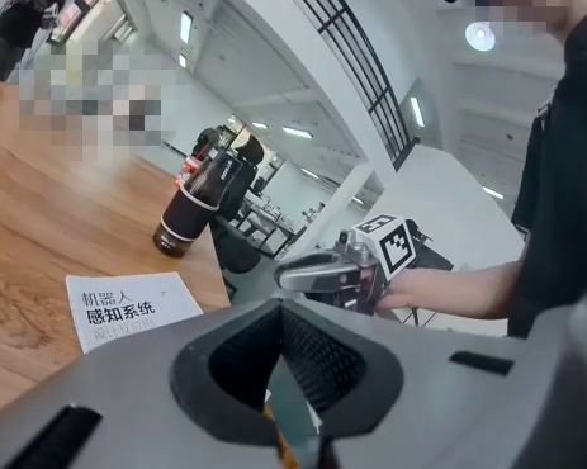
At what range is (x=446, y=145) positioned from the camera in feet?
15.51

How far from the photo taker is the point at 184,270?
0.37 meters

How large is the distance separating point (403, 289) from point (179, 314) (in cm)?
34.6

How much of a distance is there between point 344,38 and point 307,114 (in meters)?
1.72

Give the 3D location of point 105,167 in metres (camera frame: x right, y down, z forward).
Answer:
(-0.553, -0.177, 0.391)

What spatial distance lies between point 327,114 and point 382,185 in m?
1.83

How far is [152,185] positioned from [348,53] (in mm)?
3168

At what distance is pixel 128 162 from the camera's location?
529 mm

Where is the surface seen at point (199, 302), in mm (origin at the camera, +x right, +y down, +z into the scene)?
(-173, 132, 332)

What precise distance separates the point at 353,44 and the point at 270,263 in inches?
143.96

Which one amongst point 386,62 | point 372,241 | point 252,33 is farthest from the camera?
point 386,62

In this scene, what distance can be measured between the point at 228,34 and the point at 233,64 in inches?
35.25

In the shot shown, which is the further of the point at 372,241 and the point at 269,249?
the point at 269,249

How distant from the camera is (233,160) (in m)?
0.33

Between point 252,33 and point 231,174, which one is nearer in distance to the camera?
point 231,174

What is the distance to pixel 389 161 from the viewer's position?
3.42 meters

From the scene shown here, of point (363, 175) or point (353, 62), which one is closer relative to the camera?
point (353, 62)

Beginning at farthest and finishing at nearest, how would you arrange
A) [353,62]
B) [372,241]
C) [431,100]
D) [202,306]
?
[431,100]
[353,62]
[202,306]
[372,241]

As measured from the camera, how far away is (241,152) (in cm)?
133.3

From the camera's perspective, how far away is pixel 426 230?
3088 mm

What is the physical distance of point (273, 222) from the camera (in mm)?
2981

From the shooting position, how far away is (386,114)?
297.4 centimetres

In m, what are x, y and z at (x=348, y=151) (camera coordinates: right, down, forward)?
(1.228, -1.796, 3.887)
